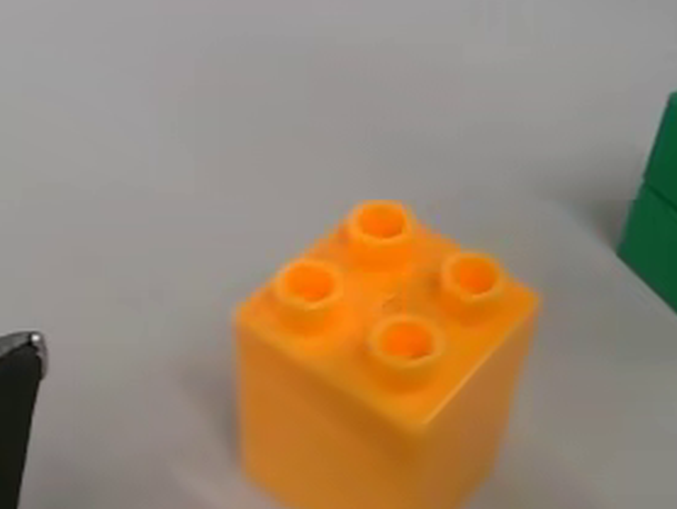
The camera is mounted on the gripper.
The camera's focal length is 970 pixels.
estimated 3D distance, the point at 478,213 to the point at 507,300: 7 centimeters.
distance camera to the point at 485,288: 13 centimeters.
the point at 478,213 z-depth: 20 centimeters.
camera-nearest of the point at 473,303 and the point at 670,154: The point at 473,303.
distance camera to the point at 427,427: 12 centimeters.
